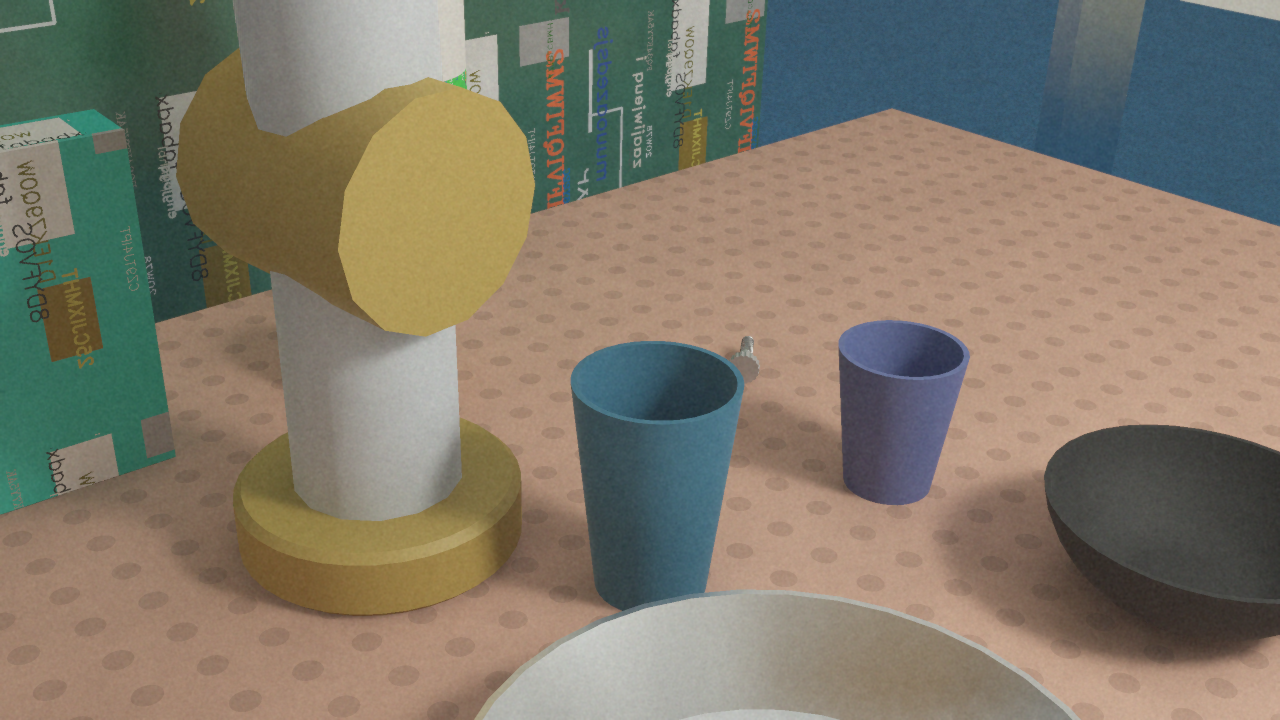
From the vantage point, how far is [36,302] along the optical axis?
65.0 centimetres

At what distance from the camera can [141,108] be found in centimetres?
100.5

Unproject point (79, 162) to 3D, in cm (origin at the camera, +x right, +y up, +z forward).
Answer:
(-26.3, 9.3, 63.8)

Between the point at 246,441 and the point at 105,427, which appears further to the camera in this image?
the point at 246,441

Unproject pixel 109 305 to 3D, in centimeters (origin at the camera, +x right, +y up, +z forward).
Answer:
(-26.3, 2.7, 67.4)

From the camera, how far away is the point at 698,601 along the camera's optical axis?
0.562m

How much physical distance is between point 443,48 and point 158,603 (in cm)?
37.2

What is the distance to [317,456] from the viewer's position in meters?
0.613

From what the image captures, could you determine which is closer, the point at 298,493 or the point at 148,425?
the point at 298,493

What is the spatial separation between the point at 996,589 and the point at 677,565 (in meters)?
0.158

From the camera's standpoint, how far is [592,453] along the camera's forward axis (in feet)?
1.922

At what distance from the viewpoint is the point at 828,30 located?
14.478ft

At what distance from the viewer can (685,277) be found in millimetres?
956

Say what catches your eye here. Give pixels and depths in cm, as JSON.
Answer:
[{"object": "cup", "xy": [654, 464], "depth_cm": 57.3}]

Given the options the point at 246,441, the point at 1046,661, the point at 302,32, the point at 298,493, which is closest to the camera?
the point at 302,32

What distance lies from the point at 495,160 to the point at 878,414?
238 millimetres

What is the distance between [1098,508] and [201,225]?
0.448 metres

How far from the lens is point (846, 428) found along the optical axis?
27.65 inches
